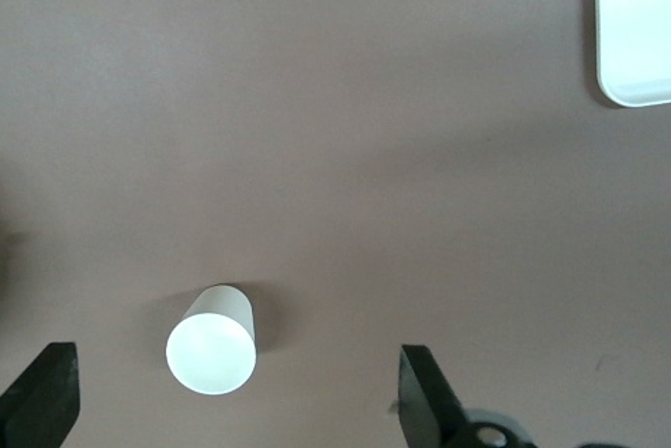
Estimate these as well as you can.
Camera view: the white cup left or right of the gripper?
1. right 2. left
2. left
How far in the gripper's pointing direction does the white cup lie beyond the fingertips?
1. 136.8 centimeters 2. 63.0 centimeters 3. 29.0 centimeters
3. 29.0 centimeters
